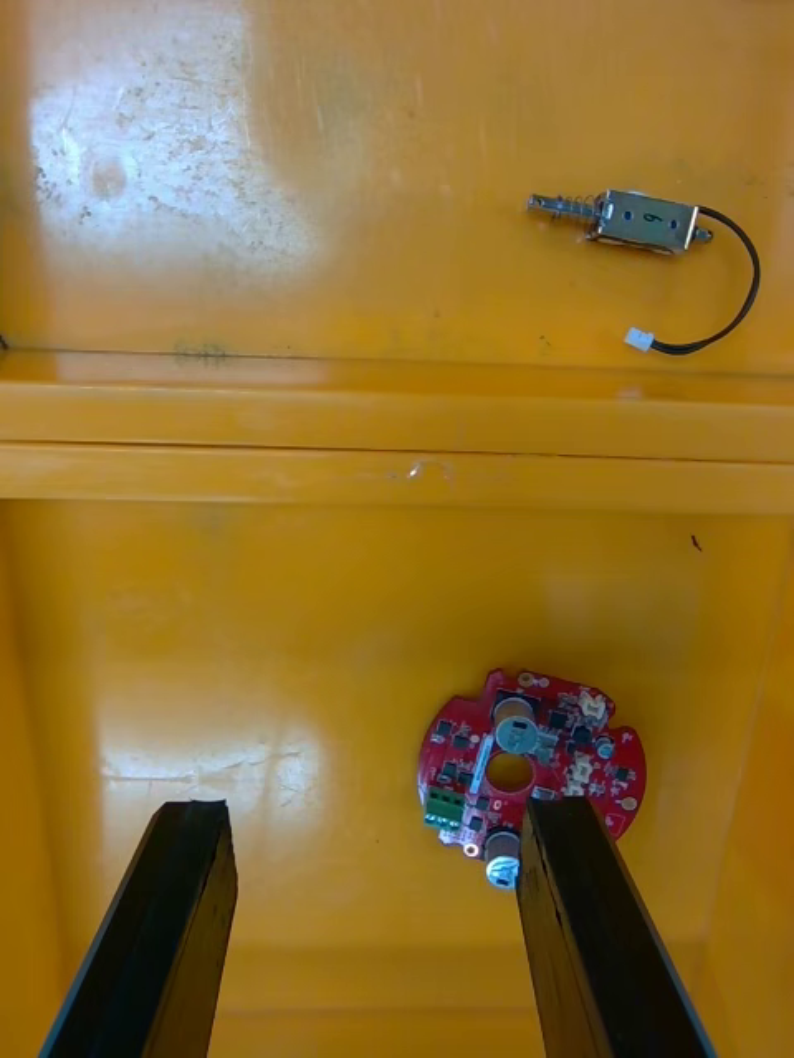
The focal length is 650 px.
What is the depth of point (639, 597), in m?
0.256
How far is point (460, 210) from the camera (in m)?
0.215
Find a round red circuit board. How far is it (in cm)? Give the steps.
Location: (561, 736)
Endpoints: (419, 774), (639, 741)
Size in the image = sqrt((639 - 419)**2 + (774 - 741)**2) = 222 px
Actual size ~ 8.9 cm
Distance = focal length * actual size / size in the image = 650 * 8.9 / 222 = 26.1 cm
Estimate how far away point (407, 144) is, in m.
0.209
